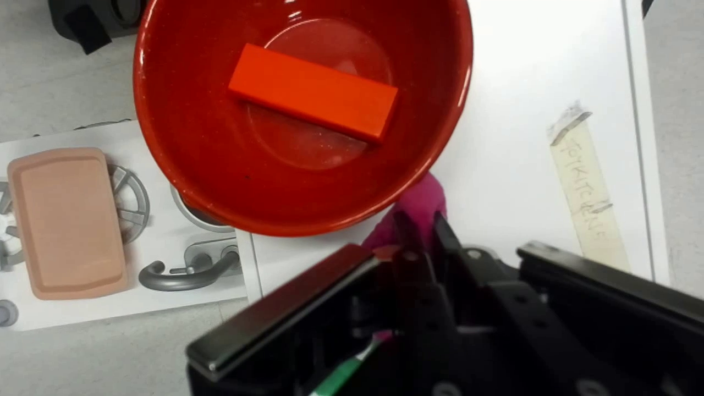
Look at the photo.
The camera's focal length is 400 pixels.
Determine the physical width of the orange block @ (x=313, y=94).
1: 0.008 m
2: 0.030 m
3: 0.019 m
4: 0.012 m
2
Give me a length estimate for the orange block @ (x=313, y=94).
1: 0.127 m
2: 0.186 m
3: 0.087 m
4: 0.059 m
3
